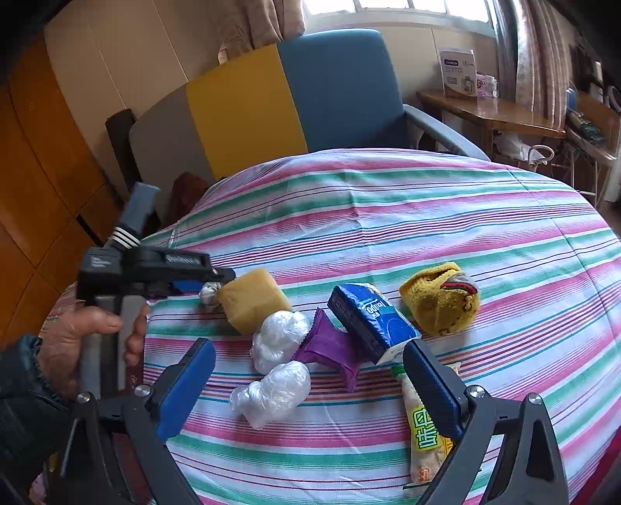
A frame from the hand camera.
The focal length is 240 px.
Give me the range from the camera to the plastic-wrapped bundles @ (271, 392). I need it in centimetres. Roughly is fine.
Approximately 16cm.
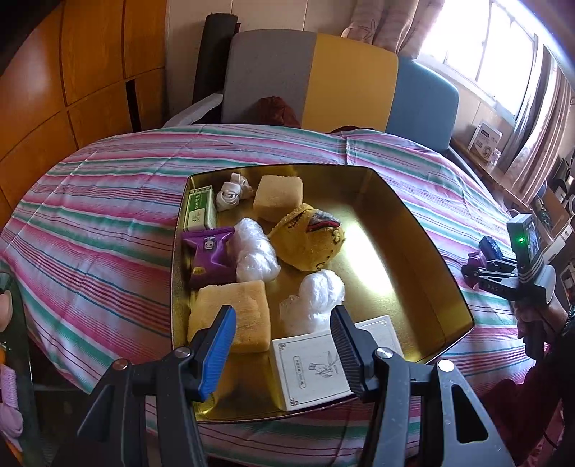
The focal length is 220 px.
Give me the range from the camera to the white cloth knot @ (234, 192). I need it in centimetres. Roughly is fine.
Approximately 26cm.
